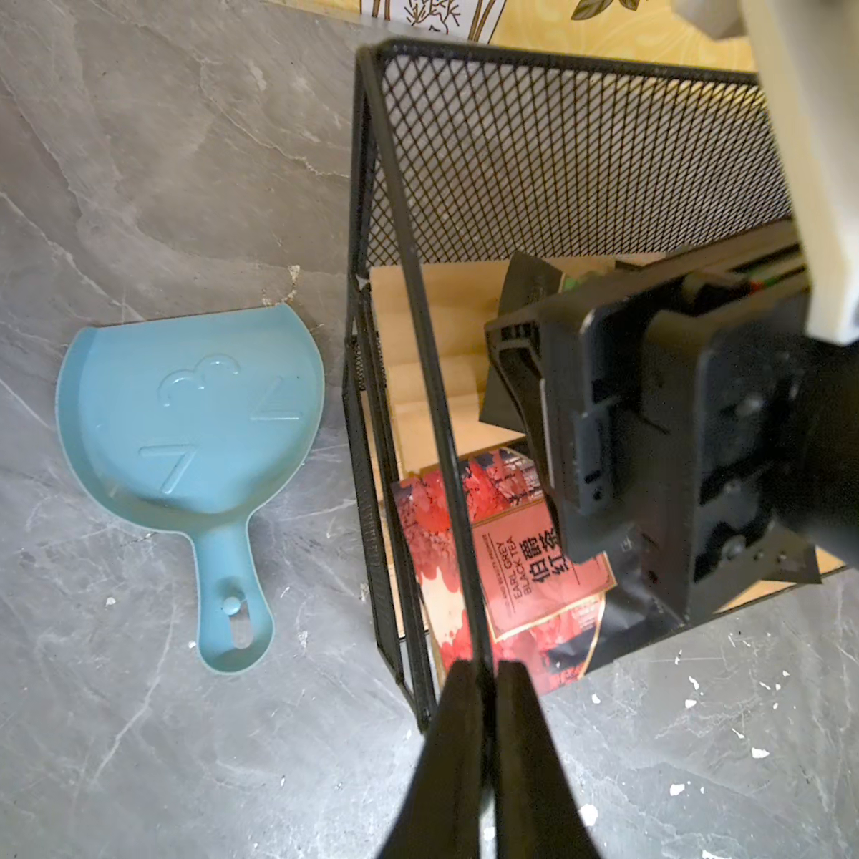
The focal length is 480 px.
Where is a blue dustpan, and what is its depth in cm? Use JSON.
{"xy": [187, 401], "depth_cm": 30.1}
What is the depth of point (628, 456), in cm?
9.8
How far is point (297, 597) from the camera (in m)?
0.30
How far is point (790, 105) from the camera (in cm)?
7.2
